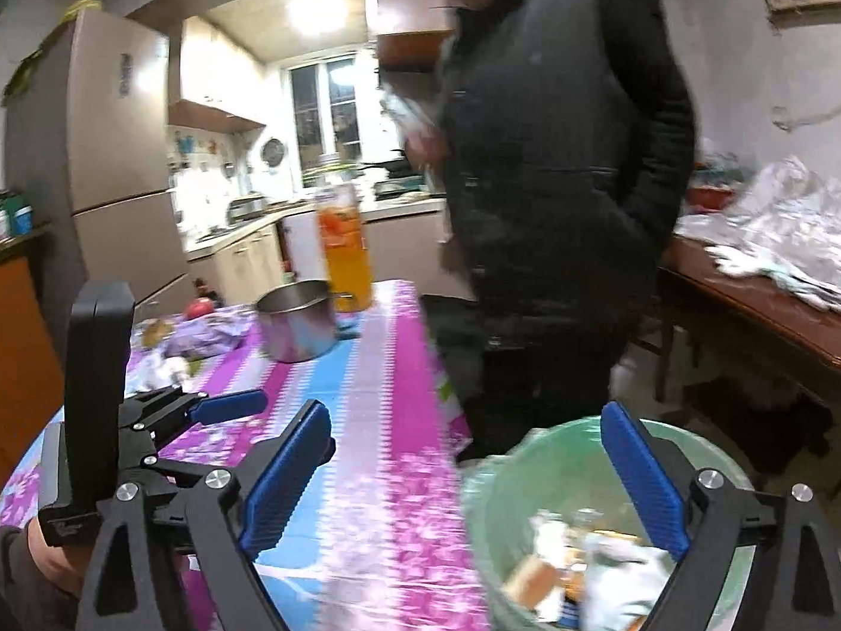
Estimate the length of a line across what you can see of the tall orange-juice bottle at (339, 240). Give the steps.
Real span ≈ 7.5 cm
Opposite edges: (322, 244), (363, 236)
Span in pixels = √((363 − 322)² + (244 − 236)²) = 42 px
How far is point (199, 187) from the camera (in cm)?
219.7
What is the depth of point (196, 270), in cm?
152.6
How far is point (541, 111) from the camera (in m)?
0.423
